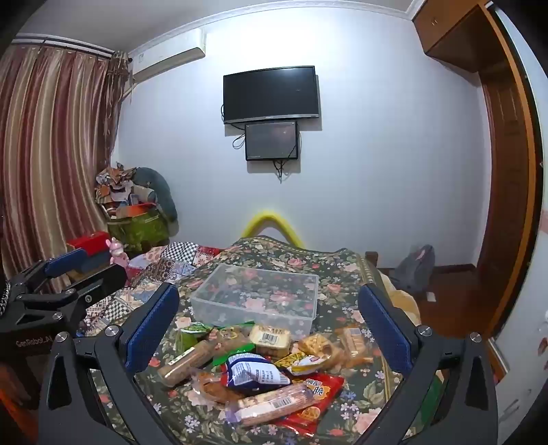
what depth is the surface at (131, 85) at 5.2 ft.
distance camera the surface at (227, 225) 5.9 ft.
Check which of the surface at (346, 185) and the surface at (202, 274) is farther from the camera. The surface at (346, 185).
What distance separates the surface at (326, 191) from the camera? 5.1 ft.
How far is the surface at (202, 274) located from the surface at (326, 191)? 3.8 ft.
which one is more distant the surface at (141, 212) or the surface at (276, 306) The surface at (141, 212).
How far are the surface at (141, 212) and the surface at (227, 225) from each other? 2.5 ft.
